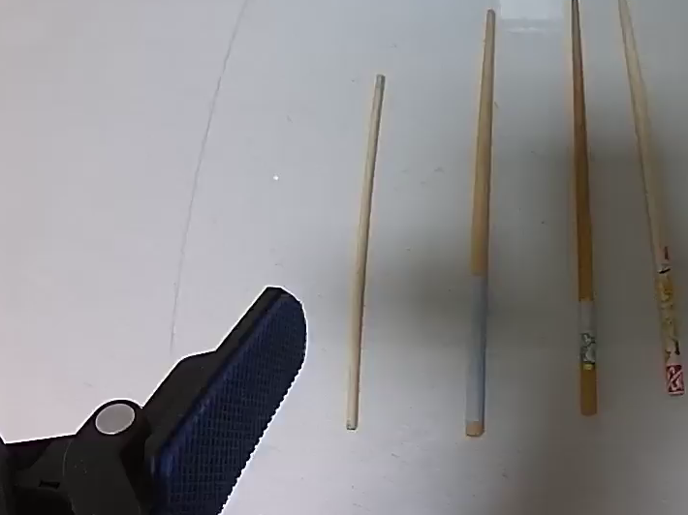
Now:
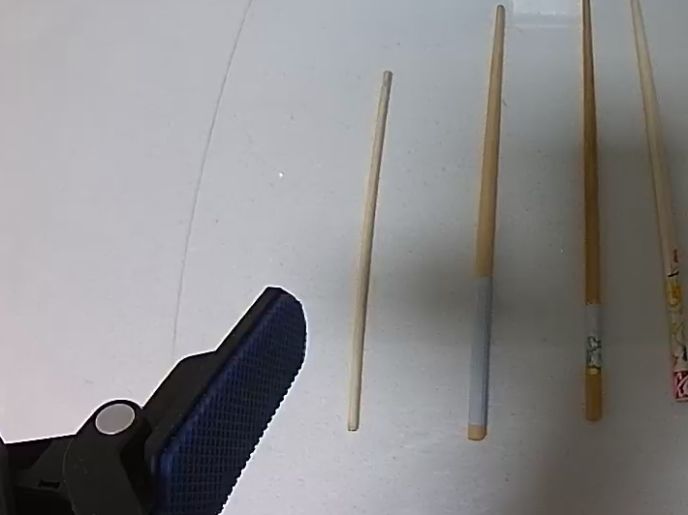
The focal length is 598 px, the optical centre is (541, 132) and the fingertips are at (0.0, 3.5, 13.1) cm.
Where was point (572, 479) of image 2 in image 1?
[566, 471]
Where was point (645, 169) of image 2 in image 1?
[636, 170]
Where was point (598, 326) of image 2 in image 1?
[591, 323]
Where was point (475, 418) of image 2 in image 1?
[472, 415]
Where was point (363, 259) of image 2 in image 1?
[359, 259]
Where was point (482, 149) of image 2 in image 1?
[474, 151]
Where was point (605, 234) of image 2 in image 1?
[596, 233]
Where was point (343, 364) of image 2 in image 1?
[341, 364]
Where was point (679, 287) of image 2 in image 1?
[670, 284]
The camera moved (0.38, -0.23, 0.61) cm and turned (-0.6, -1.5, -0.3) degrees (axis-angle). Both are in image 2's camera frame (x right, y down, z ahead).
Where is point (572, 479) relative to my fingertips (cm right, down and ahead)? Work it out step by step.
Same point in image 1: (566, 471)
Lens distortion: too large to triangulate
Depth by eye ≈ 23.9 cm
Right of the camera ≈ 1.4 cm
Down from the camera ≈ 15.9 cm
From the fingertips = (right, down, depth) − fingertips = (1.4, 15.9, 23.9) − (0.0, 3.5, 13.1) = (1.4, 12.4, 10.8) cm
Between the fingers? no
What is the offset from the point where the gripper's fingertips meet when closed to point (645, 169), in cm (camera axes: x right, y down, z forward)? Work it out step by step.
Same point in image 1: (636, 170)
Lens distortion: small
Corrected for the turn = (636, 170) rotated by (0.6, 1.5, 0.3) degrees = (652, 164)
Parallax in x = 652 − 645 = 7 px, too small to triangulate
Depth by eye ≈ 31.1 cm
Right of the camera = (x − centre x) × depth / focal length = (645 − 541) × 31.1 / 598 = 5.4 cm
Down from the camera = (y − centre y) × depth / focal length = (169 − 132) × 31.1 / 598 = 1.9 cm
From the fingertips = (right, down, depth) − fingertips = (5.4, 1.9, 31.1) − (0.0, 3.5, 13.1) = (5.4, -1.6, 18.0) cm
Between the fingers? no
